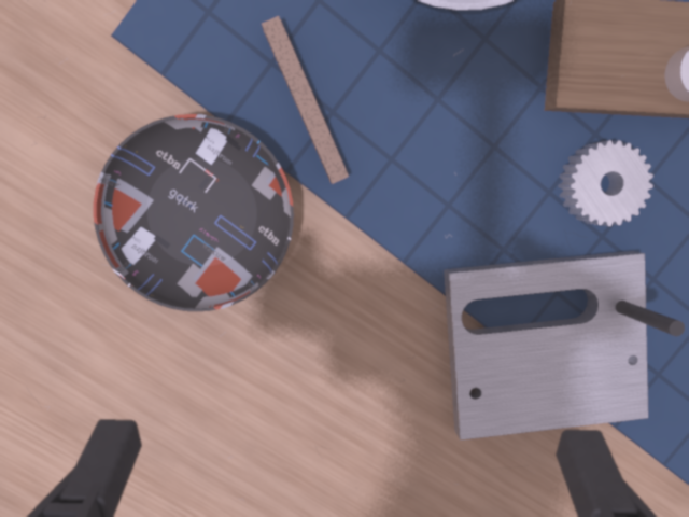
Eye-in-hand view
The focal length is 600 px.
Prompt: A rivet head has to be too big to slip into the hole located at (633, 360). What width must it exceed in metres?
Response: 0.006

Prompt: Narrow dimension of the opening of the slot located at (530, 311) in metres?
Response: 0.022

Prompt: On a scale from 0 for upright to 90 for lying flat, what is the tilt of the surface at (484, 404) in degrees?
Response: 90

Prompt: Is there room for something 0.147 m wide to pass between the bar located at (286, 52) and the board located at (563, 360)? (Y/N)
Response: N.

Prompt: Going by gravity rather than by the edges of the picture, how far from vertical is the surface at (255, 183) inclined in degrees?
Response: 64

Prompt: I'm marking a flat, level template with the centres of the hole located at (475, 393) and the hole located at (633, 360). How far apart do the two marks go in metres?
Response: 0.101

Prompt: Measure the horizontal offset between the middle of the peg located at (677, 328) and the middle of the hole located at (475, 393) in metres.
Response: 0.104

